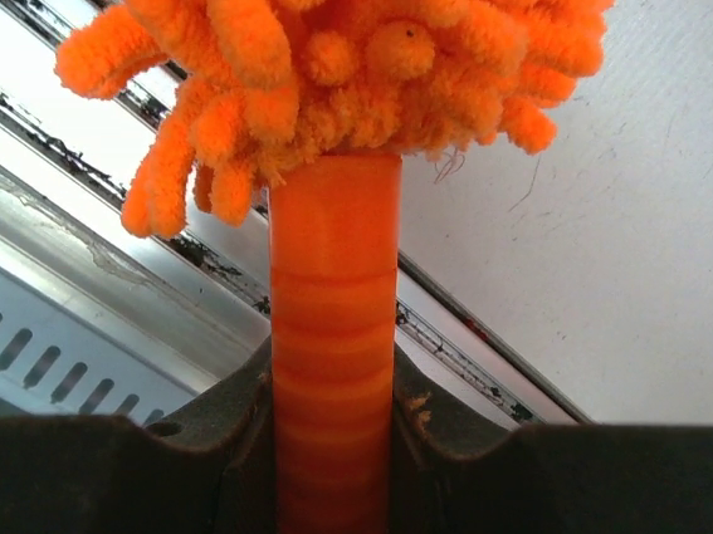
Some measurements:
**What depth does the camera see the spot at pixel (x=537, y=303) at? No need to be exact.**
22 cm

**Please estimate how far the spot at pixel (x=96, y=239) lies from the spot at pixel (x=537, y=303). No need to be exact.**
18 cm

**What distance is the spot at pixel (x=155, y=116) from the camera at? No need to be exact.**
17 cm

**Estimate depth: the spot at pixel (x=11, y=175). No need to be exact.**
16 cm

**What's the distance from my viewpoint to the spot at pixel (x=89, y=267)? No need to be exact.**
17 cm

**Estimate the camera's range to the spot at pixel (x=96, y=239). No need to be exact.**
17 cm

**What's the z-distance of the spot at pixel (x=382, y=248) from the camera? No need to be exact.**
9 cm

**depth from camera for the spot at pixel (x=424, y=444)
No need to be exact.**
7 cm

